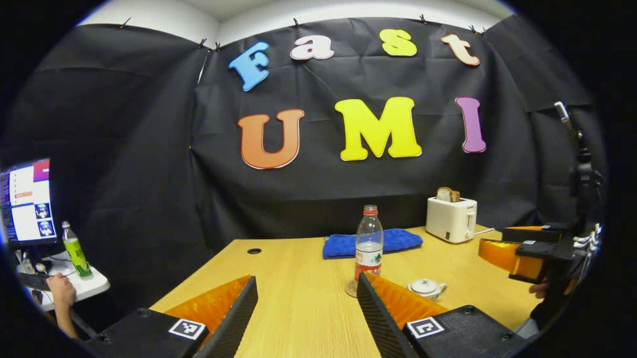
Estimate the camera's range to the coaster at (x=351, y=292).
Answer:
About 0.378 m from the camera.
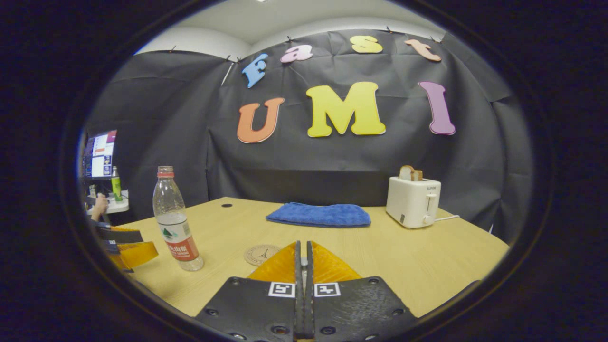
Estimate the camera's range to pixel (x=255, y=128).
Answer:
About 0.826 m from the camera.
